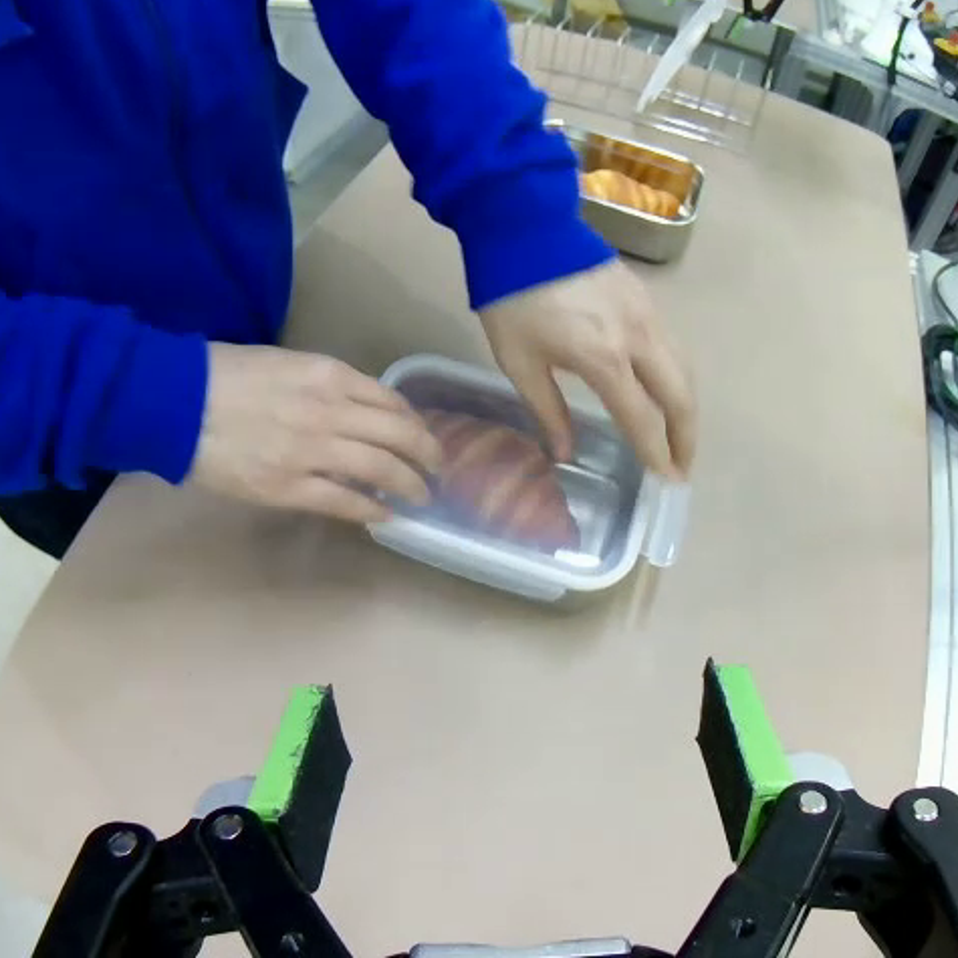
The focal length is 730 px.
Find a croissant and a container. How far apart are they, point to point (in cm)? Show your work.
Croissant: at (499, 485), depth ≈ 46.4 cm
Container: at (630, 515), depth ≈ 47.7 cm
Gap across the image ≈ 8.8 cm
Depth gap = 47.7 - 46.4 = 1.3 cm
Distance = sqrt(gap across the image^2 + depth gap^2) = sqrt(8.8^2 + 1.3^2) = 8.9 cm
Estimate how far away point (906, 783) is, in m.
0.411
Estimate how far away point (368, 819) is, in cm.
37.8
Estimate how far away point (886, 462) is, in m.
0.562
